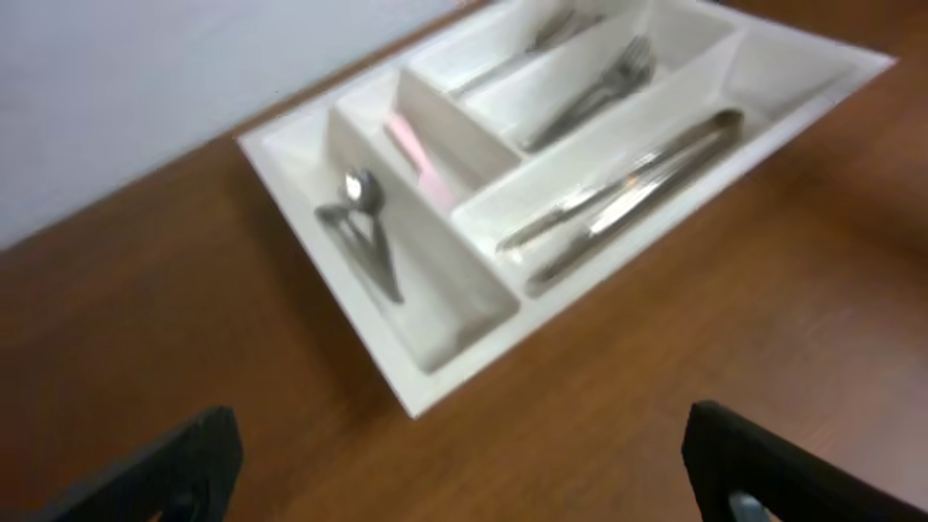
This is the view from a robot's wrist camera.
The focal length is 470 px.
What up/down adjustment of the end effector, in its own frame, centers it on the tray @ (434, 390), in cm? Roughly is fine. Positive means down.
11

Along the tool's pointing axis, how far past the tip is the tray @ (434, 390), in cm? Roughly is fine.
13

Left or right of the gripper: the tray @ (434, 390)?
left

